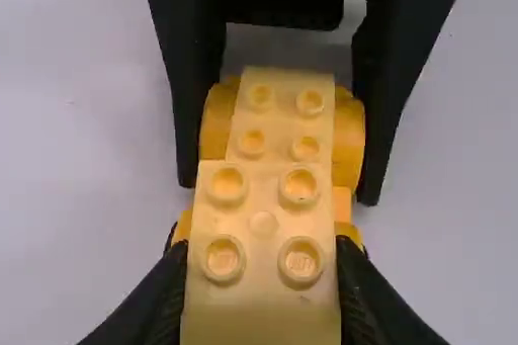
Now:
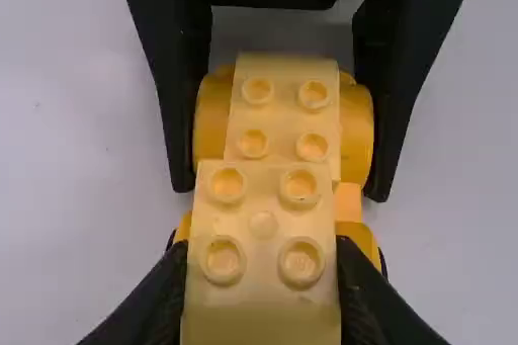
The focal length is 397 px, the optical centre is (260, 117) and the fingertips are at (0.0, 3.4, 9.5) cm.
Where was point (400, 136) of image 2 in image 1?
[387, 144]
